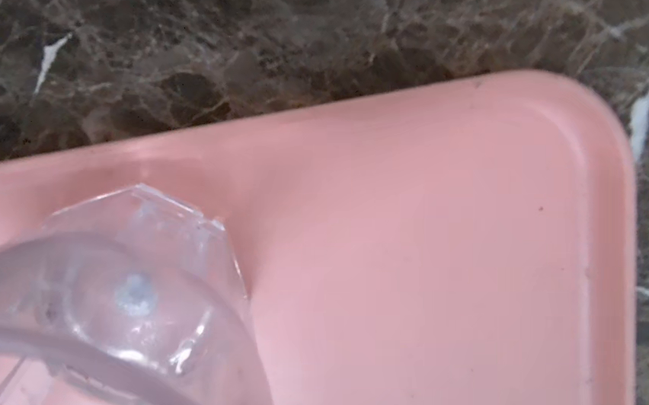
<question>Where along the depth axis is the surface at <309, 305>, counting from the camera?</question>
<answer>0.161 m.</answer>
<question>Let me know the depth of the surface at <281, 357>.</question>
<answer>0.165 m.</answer>
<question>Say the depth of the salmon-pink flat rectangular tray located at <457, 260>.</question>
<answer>0.163 m.</answer>
